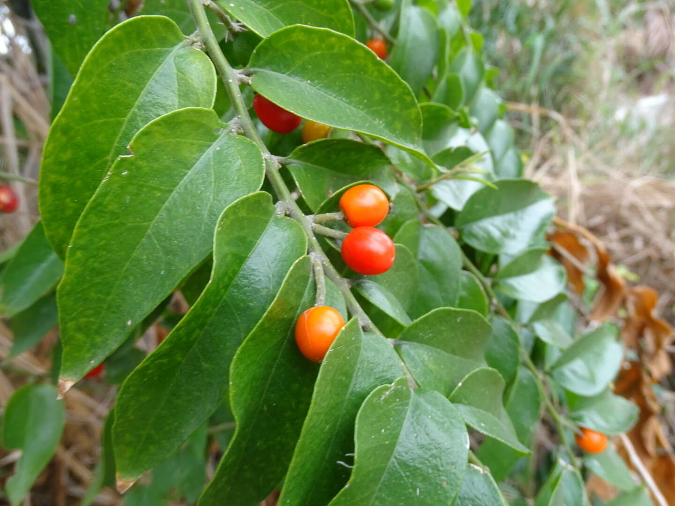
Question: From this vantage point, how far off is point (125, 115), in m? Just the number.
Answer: 0.120

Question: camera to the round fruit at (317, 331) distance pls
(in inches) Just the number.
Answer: 4.3

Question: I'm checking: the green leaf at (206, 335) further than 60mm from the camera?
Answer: Yes

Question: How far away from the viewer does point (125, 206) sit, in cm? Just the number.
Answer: 11.1

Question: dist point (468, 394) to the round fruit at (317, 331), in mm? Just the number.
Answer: 42

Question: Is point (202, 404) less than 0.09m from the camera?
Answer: No

